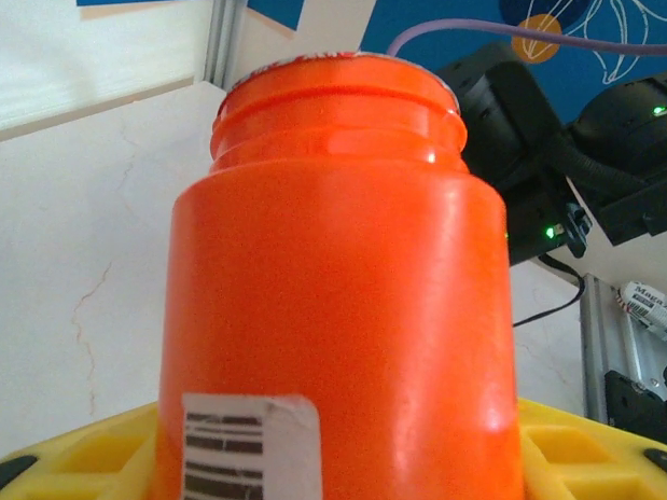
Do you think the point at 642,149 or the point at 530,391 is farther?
the point at 530,391

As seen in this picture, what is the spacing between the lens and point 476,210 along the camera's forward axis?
5.8 cm

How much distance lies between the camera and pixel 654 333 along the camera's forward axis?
605mm

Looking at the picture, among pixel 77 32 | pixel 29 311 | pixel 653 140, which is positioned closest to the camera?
pixel 653 140

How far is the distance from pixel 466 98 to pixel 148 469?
198 mm

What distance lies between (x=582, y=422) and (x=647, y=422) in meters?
0.490

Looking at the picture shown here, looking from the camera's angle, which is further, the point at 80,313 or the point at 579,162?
the point at 80,313

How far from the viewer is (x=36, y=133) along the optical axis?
497mm

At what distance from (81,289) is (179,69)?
1.557 ft

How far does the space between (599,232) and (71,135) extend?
0.755 metres

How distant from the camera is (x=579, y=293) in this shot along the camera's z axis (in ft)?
2.078

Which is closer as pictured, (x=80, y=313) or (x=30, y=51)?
(x=80, y=313)

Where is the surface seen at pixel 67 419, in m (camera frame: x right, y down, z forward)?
(-0.186, 0.119, 0.292)

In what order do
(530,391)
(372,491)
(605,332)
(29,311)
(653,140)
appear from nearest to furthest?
(372,491) → (653,140) → (29,311) → (530,391) → (605,332)

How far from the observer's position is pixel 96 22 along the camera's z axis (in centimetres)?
52.2

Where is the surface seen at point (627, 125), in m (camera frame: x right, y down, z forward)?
(0.151, -0.064, 0.216)

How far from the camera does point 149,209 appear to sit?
0.467 m

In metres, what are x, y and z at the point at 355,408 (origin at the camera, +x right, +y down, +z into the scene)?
(0.002, 0.018, 0.049)

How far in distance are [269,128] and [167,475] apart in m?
0.049

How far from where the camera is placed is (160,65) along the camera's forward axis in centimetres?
65.9

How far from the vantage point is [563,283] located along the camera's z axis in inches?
25.03

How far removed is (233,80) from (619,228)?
71.4 cm

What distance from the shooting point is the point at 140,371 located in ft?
1.096
